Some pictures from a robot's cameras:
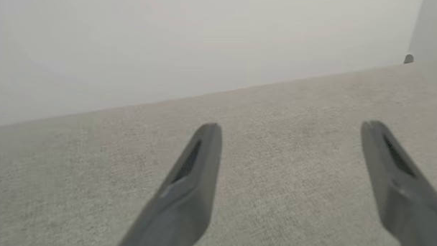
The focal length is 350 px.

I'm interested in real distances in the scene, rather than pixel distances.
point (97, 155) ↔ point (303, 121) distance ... 16.5 centimetres
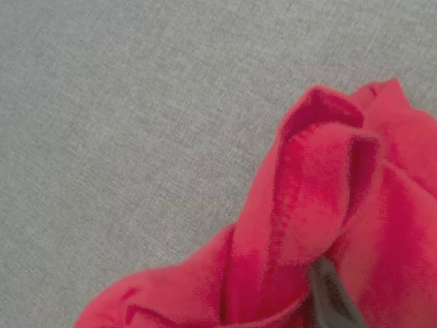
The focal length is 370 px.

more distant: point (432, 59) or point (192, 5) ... Point (192, 5)
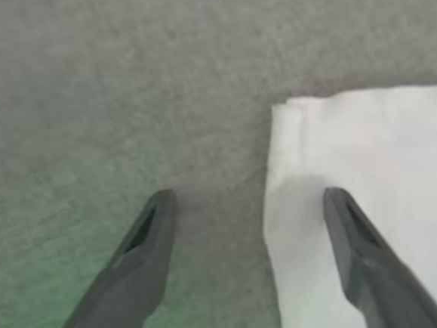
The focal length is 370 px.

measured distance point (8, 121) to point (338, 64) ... 12.3 centimetres
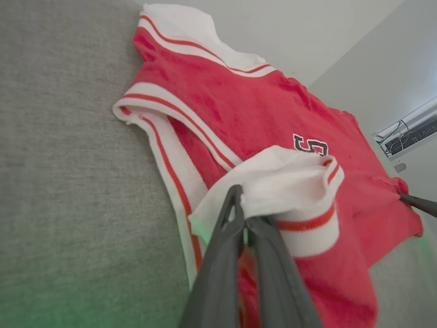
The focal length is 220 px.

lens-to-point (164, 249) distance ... 11.9 centimetres
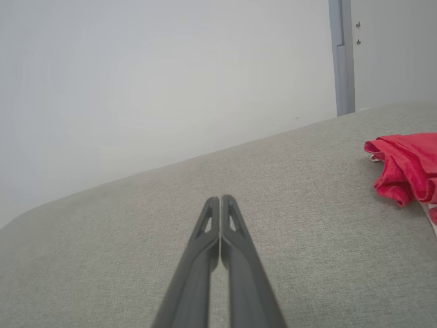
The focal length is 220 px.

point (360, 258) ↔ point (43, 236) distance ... 52.7 centimetres
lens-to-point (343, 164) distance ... 30.9 centimetres
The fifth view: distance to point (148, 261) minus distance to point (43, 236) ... -15.3 centimetres
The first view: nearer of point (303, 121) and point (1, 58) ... Point (303, 121)
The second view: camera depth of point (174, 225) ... 16.8 centimetres
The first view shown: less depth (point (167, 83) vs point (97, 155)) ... Point (97, 155)
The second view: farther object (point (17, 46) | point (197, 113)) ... Point (17, 46)
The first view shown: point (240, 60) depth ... 54.3 centimetres
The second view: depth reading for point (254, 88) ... 17.6 centimetres
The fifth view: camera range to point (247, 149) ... 43.8 centimetres
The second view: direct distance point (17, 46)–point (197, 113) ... 12.9 centimetres
